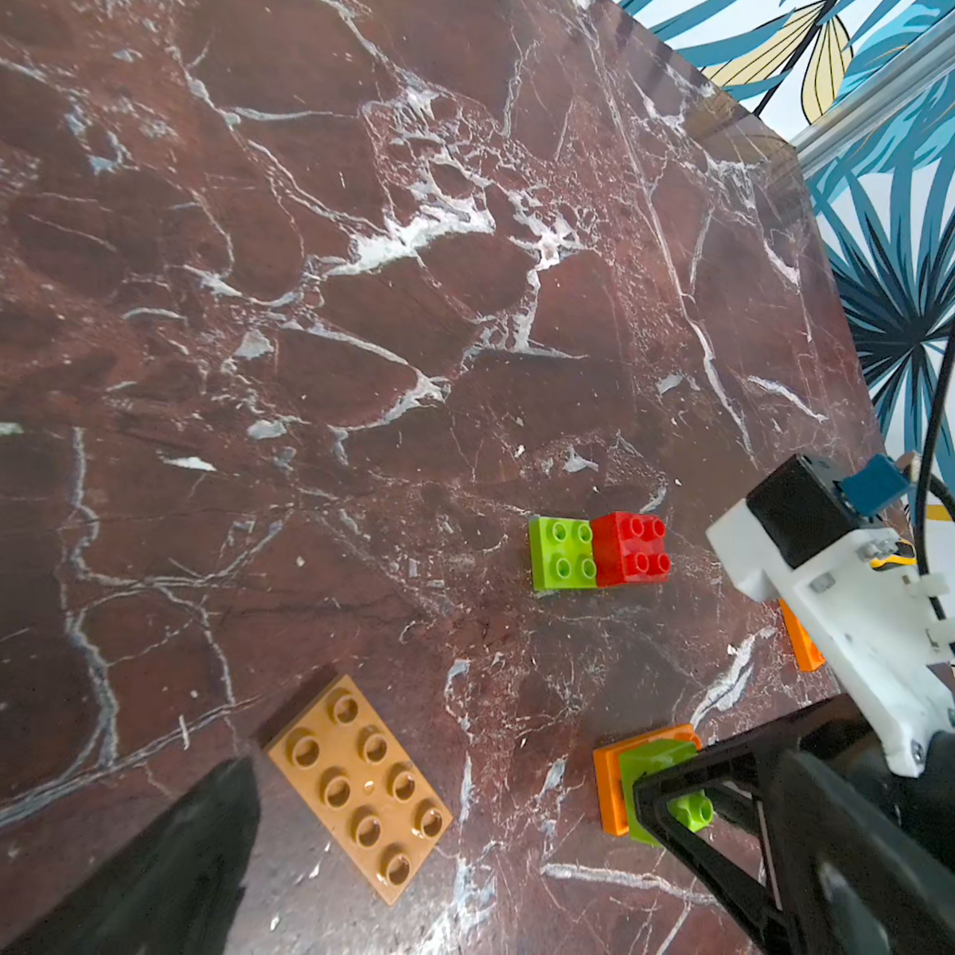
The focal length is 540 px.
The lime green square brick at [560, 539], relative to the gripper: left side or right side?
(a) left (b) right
(b) right
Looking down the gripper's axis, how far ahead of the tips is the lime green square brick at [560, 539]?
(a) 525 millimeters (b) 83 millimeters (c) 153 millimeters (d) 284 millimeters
(c) 153 millimeters
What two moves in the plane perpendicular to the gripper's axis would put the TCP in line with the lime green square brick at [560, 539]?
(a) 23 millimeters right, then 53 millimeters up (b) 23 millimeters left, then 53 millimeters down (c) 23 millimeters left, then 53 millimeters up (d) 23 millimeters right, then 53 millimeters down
(d) 23 millimeters right, then 53 millimeters down
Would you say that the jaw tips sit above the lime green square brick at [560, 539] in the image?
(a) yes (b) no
(b) no
